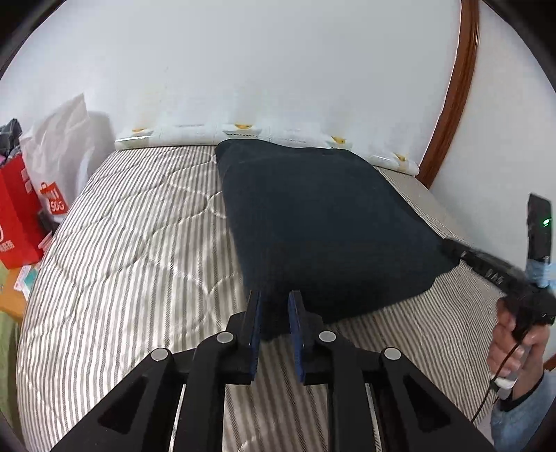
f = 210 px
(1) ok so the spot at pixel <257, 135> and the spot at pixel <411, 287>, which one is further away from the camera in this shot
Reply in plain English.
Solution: Between the spot at pixel <257, 135> and the spot at pixel <411, 287>, the greater distance from the camera belongs to the spot at pixel <257, 135>.
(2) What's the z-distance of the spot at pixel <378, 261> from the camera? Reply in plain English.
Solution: Measured from the camera, the spot at pixel <378, 261> is 16.3cm away.
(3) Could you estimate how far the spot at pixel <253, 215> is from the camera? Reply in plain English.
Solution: The camera sees the spot at pixel <253, 215> at a depth of 17.9cm.
